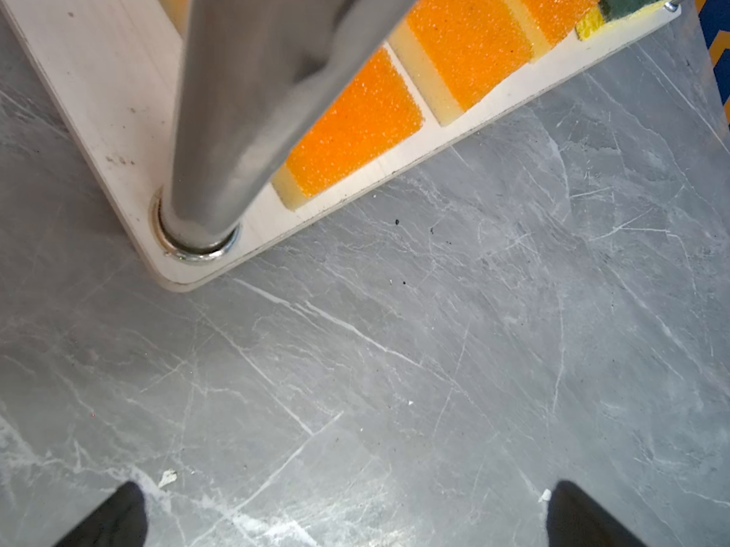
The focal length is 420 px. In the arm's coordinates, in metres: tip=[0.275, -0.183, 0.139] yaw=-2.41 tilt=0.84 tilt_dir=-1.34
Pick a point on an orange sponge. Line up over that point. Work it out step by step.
Orange sponge: pixel (373, 115)
Where the gripper would land: (227, 440)
Offset right in the image ≈ 0.032 m
Offset up in the image ≈ 0.127 m
Image right, in the arm's axes = (cos(yaw), sin(yaw)) = (cos(-2.41), sin(-2.41)) = (-0.744, -0.668)
Image up, in the arm's axes = (-sin(yaw), cos(yaw)) = (0.668, -0.744)
Move = offset right × image right + offset up × image up = 0.032 × (-0.744, -0.668) + 0.127 × (0.668, -0.744) = (0.061, -0.116) m
Goal = tip + move = (0.275, -0.183) + (0.061, -0.116) = (0.336, -0.299) m
Length of the move = √(0.061² + (-0.116)²) = 0.131 m
Already lined up (within 0.02 m)? 0.131 ≥ 0.02, so no
